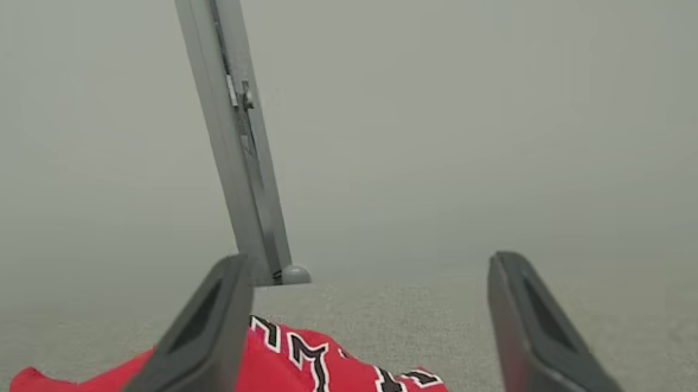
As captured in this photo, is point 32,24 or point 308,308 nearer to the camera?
point 308,308

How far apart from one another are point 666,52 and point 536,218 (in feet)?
0.784

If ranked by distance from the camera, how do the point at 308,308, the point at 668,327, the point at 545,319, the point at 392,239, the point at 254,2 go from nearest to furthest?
the point at 545,319, the point at 668,327, the point at 308,308, the point at 254,2, the point at 392,239

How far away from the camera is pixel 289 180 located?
2.528 ft

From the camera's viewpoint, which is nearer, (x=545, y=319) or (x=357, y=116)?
(x=545, y=319)

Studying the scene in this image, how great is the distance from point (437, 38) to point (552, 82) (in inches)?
5.57

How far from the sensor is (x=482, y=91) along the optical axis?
689 mm

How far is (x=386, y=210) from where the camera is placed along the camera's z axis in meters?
0.765

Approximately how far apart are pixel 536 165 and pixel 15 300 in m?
0.773

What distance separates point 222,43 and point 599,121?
0.460 m

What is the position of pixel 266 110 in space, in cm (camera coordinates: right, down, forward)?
(-10.5, -10.6, 73.8)

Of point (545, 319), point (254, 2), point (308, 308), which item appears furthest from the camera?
point (254, 2)

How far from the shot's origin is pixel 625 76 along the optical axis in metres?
0.659

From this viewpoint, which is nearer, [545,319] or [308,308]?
[545,319]

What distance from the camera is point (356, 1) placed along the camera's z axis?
0.674m

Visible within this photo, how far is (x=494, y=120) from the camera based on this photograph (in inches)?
27.54

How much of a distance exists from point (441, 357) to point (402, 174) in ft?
1.296

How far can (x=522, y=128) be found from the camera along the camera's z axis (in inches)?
27.47

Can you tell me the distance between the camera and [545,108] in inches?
26.97

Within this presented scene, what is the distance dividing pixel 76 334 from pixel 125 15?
1.326 ft

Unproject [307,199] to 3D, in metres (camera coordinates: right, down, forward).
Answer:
(-0.056, 0.006, 0.777)

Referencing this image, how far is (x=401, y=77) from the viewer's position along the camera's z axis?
27.45 inches

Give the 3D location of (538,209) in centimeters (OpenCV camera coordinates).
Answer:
(23.8, 1.7, 73.1)
